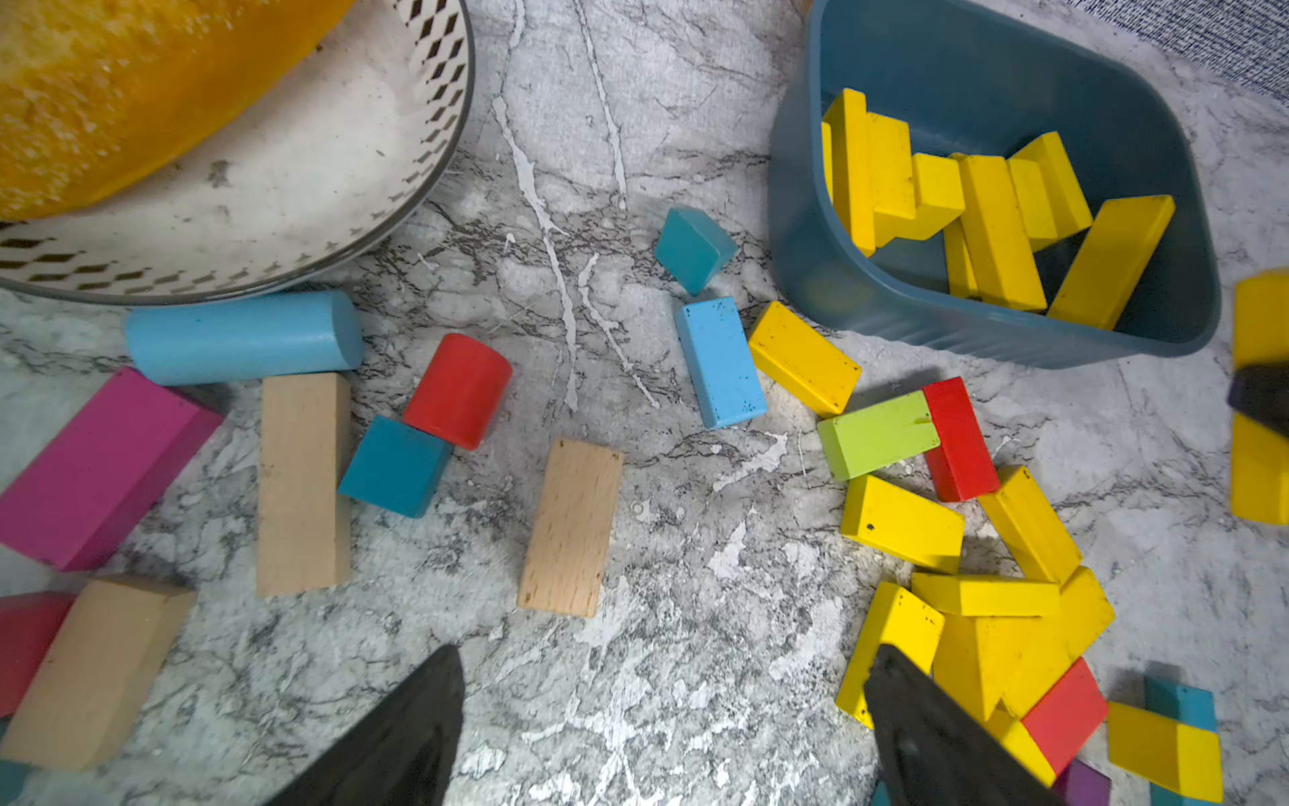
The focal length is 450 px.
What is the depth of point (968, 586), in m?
0.205
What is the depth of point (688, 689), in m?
0.194
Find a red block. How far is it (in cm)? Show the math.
Location: (454, 404)
Edge pixels: (438, 437), (484, 345)
Size in the image = √((484 − 438)² + (437 − 345)²) = 103 px
Physical size ≈ 3.7 cm
Distance from the camera = focal length × physical size / size in the image = 450 × 3.7 / 103 = 16.2 cm
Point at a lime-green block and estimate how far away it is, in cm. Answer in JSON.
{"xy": [879, 434], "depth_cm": 22.5}
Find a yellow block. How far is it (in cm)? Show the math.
Location: (794, 354)
Edge pixels: (756, 325), (849, 397)
Size in the image = √((849 − 756)² + (397 − 325)²) = 118 px
Physical size ≈ 5.8 cm
Distance from the camera = focal length × physical size / size in the image = 450 × 5.8 / 118 = 22.1 cm
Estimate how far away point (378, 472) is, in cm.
16.8
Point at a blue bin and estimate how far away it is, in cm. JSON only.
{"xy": [982, 82], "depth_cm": 26.0}
